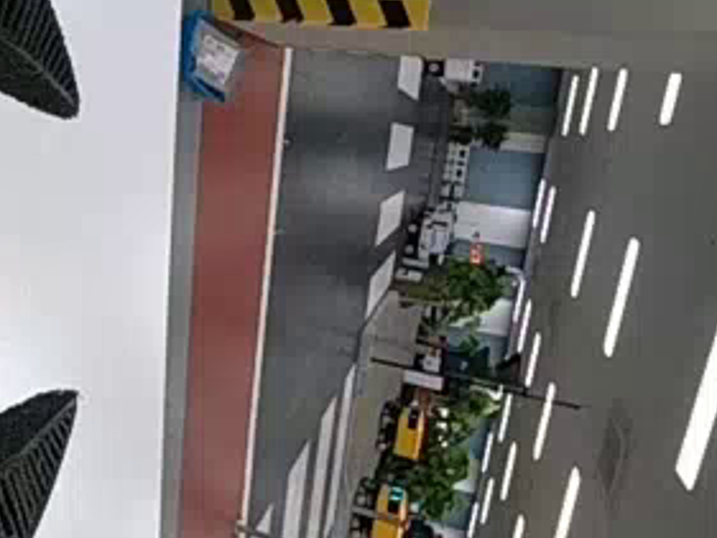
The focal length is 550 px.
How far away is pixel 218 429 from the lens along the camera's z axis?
298.8cm

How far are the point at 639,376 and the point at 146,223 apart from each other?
5.45m

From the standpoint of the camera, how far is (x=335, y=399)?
5855mm

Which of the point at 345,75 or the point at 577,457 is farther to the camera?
the point at 577,457

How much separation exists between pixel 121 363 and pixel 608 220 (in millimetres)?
7447

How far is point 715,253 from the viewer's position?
13.373 ft

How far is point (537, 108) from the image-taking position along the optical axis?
42.419ft

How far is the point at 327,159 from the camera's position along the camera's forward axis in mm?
4070

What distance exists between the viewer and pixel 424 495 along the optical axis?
966.1 centimetres

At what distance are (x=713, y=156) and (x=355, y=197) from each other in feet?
9.13

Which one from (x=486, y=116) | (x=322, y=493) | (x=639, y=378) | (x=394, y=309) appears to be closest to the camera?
(x=639, y=378)

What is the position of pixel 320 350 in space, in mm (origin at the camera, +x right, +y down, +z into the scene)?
(-349, 714, 4870)

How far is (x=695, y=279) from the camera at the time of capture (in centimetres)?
431.0

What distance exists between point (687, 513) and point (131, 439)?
4.24m

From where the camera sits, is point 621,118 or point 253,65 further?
point 621,118

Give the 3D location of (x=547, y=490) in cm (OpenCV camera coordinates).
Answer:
(240.3, 286.1, 749.5)

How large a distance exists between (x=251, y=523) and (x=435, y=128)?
8.28m

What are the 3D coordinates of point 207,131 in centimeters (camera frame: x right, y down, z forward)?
(-64.4, -58.9, 228.6)

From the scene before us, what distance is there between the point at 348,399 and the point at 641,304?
314.1cm

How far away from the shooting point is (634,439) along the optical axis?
193.64 inches

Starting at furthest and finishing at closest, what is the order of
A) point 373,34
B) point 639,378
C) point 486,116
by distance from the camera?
point 486,116
point 639,378
point 373,34

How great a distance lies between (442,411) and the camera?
11.21m

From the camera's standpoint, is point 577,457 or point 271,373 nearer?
point 271,373
